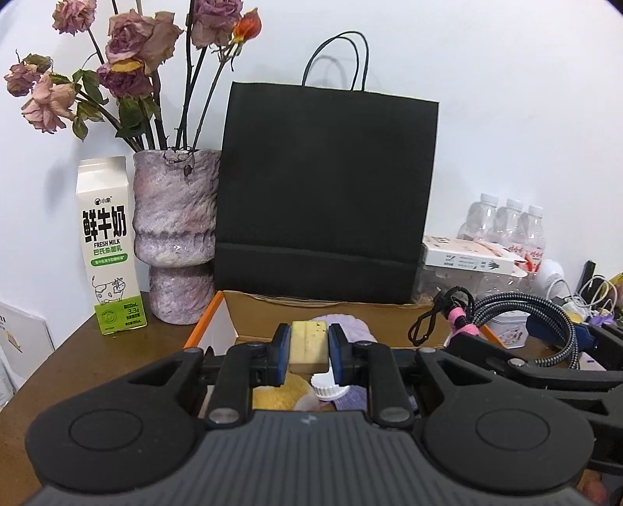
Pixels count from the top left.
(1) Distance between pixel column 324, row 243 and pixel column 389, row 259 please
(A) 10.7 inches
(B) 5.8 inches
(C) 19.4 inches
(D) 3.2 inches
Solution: D
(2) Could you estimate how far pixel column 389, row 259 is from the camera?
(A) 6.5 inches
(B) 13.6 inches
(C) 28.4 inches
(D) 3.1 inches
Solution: B
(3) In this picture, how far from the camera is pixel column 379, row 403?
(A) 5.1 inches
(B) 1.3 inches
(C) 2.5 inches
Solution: C
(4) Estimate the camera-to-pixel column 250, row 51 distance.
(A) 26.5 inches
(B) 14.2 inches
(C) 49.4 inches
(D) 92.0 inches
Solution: B
